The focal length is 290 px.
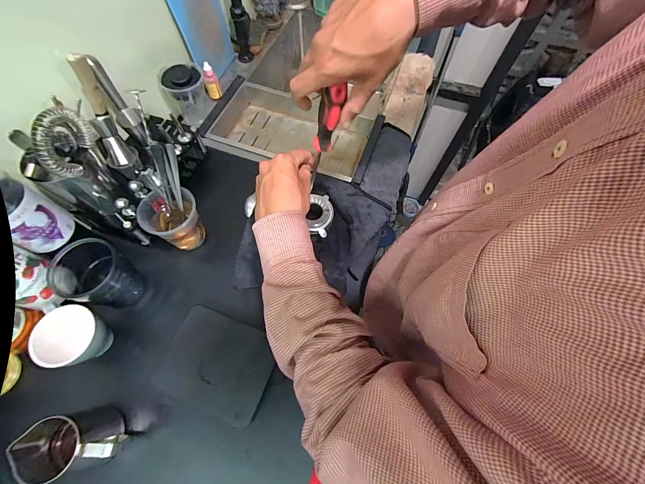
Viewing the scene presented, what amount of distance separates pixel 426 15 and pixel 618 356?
11.11 inches

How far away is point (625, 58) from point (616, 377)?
0.186m

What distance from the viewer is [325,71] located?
0.295 m

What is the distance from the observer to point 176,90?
0.575m

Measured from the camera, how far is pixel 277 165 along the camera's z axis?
0.367m

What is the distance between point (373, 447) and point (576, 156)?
232 millimetres

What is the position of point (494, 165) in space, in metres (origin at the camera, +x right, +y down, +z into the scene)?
(0.165, -0.074, 0.280)

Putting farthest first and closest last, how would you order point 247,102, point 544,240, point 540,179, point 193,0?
point 247,102 > point 193,0 > point 540,179 > point 544,240

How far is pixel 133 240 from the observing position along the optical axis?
53.8 centimetres

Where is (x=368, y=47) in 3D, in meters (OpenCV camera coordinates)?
(0.043, -0.182, 0.272)

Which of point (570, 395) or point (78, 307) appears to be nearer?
point (570, 395)

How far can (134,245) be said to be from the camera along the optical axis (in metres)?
0.535

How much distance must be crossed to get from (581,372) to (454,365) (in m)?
0.102

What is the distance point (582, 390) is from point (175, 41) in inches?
30.53

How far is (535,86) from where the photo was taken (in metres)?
1.582

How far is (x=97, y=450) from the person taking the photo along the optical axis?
1.108 feet

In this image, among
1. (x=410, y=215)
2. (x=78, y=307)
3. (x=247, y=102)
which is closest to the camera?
(x=78, y=307)

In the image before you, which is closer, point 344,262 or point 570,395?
point 570,395

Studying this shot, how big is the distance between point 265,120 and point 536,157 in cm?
64.6

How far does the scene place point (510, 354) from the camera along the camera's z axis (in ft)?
0.638

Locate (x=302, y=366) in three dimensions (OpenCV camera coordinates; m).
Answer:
(-0.019, 0.122, 0.286)

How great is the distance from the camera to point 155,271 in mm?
513

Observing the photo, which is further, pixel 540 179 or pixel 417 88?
pixel 417 88
